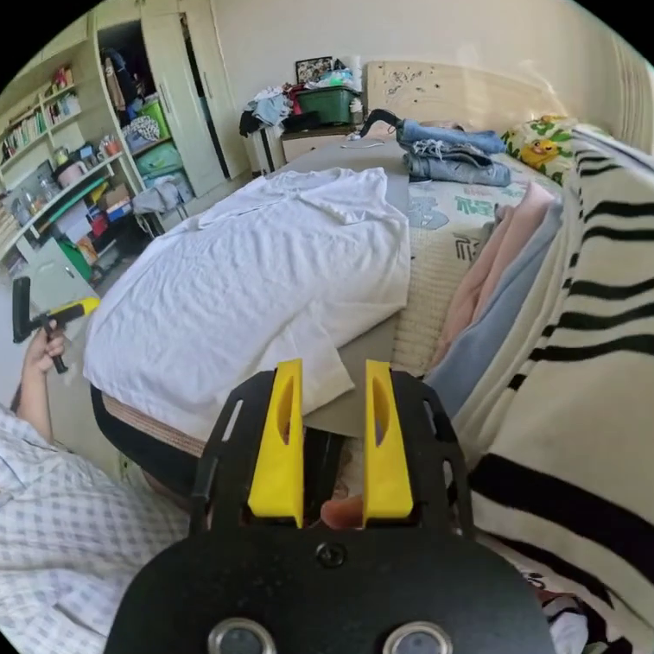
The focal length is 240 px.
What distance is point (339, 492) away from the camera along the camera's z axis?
0.539 feet

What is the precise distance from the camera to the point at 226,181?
2.243 m

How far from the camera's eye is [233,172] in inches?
88.50

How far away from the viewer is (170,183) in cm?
123.9

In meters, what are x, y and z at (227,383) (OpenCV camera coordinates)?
(-0.098, 0.052, 0.222)

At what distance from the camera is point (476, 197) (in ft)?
1.569

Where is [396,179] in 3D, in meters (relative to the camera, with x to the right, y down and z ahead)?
(0.179, -0.399, 0.576)

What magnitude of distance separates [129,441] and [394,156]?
1.078m

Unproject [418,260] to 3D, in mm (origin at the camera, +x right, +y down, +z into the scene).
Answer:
(126, -96, 322)

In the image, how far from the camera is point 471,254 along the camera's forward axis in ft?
1.053

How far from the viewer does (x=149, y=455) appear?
222 millimetres

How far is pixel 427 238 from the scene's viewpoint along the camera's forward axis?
36.2 cm

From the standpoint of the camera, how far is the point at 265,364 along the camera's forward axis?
231 millimetres
